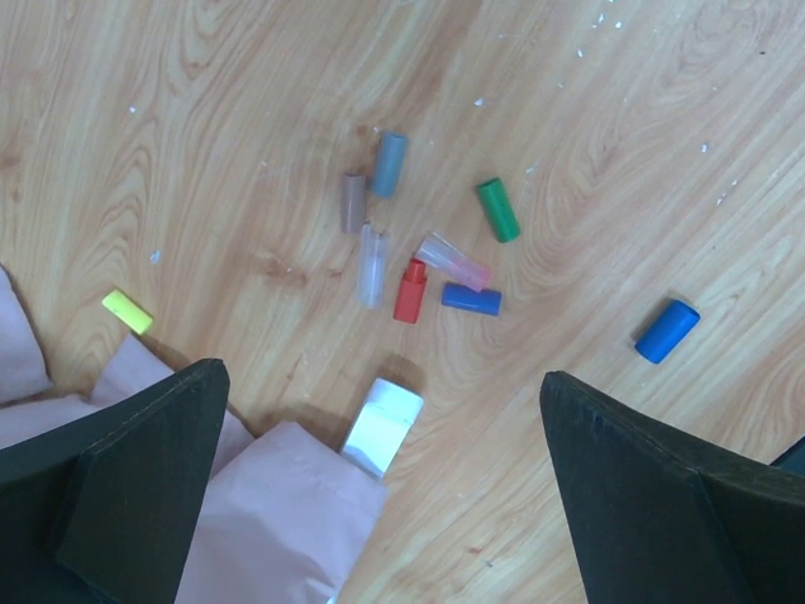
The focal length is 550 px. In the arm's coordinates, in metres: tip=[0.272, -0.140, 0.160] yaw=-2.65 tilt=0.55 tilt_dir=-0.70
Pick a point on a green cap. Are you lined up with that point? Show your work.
Green cap: pixel (490, 189)
Spot straight below the gripper: (446, 246)
Gap right in the image ≈ 0.020 m
Gap up in the image ≈ 0.030 m
Image right, in the arm's axes = (cos(yaw), sin(yaw)) = (cos(-2.65), sin(-2.65)) = (-0.882, -0.472)
Image up, in the arm's axes = (-sin(yaw), cos(yaw)) = (0.472, -0.882)
Move = gap right · image right + gap up · image up = 0.020 · (-0.882, -0.472) + 0.030 · (0.472, -0.882) = (-0.003, -0.036) m
New position = tip + move = (0.272, -0.140) + (-0.003, -0.036) = (0.269, -0.176) m
Length of the move = √((-0.003)² + (-0.036)²) = 0.036 m
Lined up (within 0.02 m)? 0.036 ≥ 0.02, so no
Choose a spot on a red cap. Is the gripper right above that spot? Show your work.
Red cap: pixel (411, 286)
Spot straight below the gripper: (446, 246)
Gap right in the image ≈ -0.016 m
Gap up in the image ≈ -0.022 m
Image right, in the arm's axes = (cos(yaw), sin(yaw)) = (cos(-2.65), sin(-2.65)) = (-0.882, -0.472)
Image up, in the arm's axes = (-sin(yaw), cos(yaw)) = (0.472, -0.882)
Move = gap right · image right + gap up · image up = -0.016 · (-0.882, -0.472) + (-0.022) · (0.472, -0.882) = (0.004, 0.027) m
New position = tip + move = (0.272, -0.140) + (0.004, 0.027) = (0.276, -0.113) m
Length of the move = √(0.004² + 0.027²) = 0.027 m
Lined up (within 0.02 m)? 0.027 ≥ 0.02, so no
